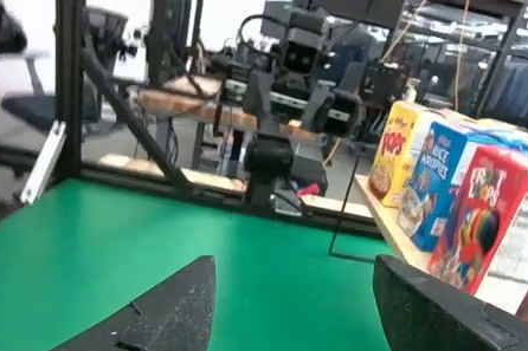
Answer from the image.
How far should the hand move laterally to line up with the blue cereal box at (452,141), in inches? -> 6.7 in right
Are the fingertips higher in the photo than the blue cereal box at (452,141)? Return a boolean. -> False
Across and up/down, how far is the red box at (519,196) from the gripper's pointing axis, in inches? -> 6.2 in right / 1.0 in down
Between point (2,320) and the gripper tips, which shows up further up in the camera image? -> The gripper tips
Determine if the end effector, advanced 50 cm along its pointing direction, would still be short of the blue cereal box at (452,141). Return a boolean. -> False
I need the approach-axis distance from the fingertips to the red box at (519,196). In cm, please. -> 14.5 cm
